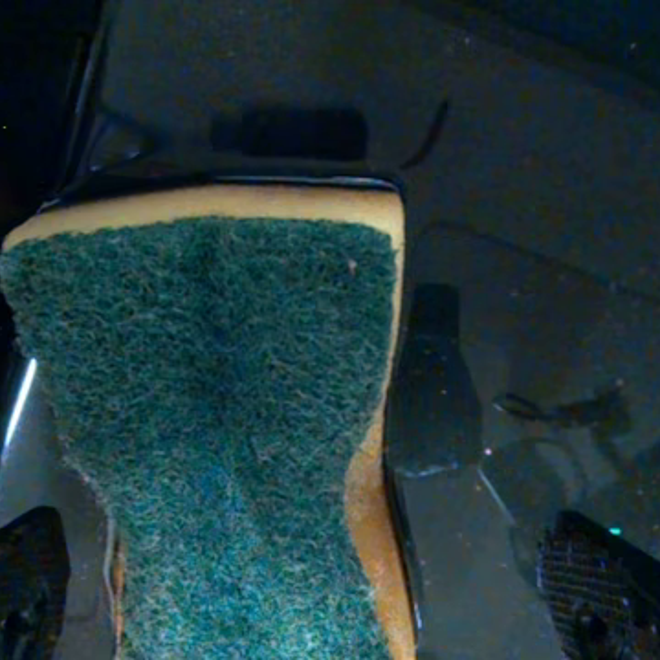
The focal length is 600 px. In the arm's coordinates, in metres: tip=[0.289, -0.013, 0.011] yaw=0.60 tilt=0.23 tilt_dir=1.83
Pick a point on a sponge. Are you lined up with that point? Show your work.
Sponge: pixel (204, 296)
Where the gripper would land: (298, 541)
Error right in the image ≈ -0.013 m
Error up in the image ≈ 0.041 m
Image right, in the arm's axes = (cos(yaw), sin(yaw)) = (cos(0.60), sin(0.60)) = (0.825, 0.565)
Image up, in the arm's axes = (-sin(yaw), cos(yaw)) = (-0.565, 0.825)
Move = error right * image right + error up * image up = -0.013 * (0.825, 0.565) + 0.041 * (-0.565, 0.825) = (-0.034, 0.026) m
Goal = tip + move = (0.289, -0.013) + (-0.034, 0.026) = (0.255, 0.013) m
Distance to move = sqrt((-0.034)^2 + 0.026^2) = 0.043 m
Lined up (within 0.02 m)? 0.043 >= 0.02, so no
